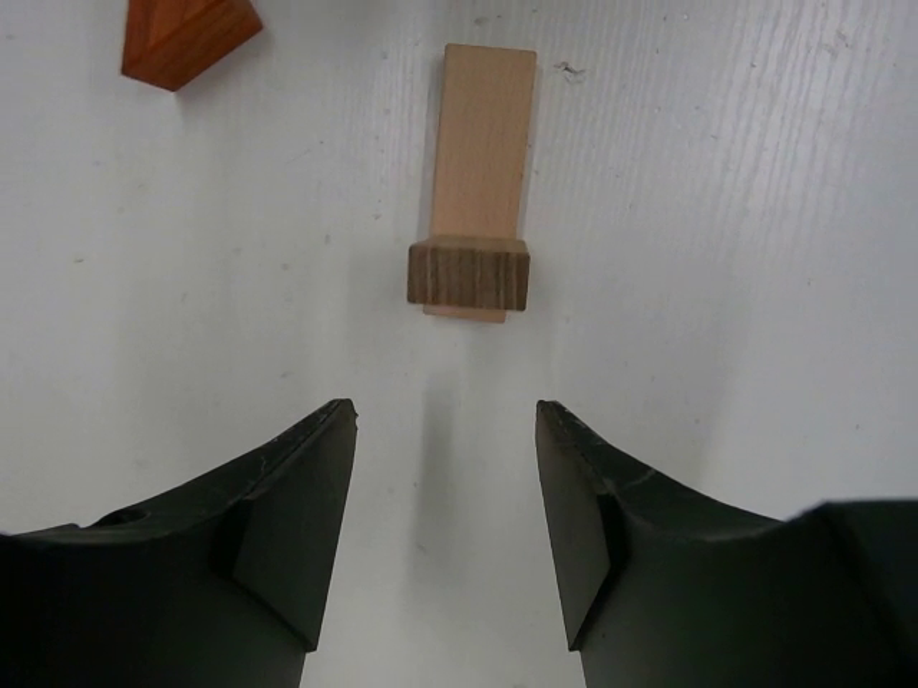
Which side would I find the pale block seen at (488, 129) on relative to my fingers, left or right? right
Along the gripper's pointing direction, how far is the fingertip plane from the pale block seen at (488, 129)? 90 mm
